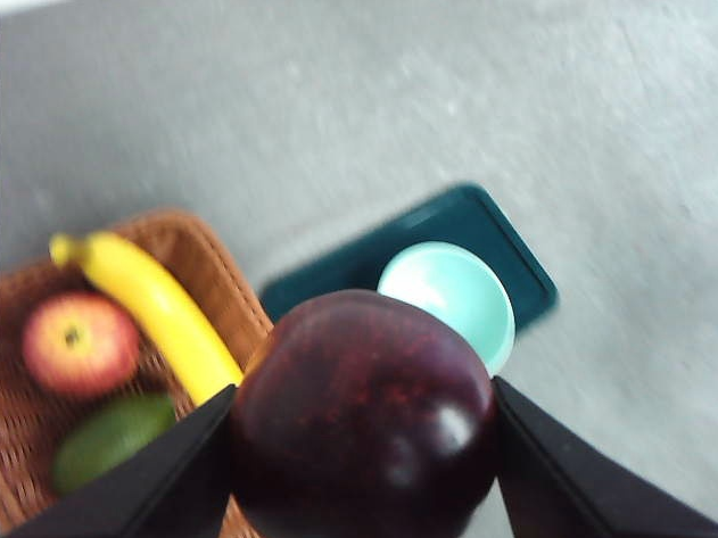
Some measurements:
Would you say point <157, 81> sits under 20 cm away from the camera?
Nope.
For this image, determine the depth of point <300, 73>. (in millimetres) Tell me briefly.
Measured from the camera, point <300, 73> is 557 mm away.
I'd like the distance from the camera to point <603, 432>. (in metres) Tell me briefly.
Seen from the camera, point <603, 432> lies at a depth of 0.490 m.
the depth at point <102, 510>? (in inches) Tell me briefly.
From the viewpoint of this photo, point <102, 510> is 2.9 in away.
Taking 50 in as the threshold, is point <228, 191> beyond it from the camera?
Nope.
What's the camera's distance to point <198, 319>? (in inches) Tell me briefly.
In this image, the depth of point <198, 319> is roughly 15.5 in.
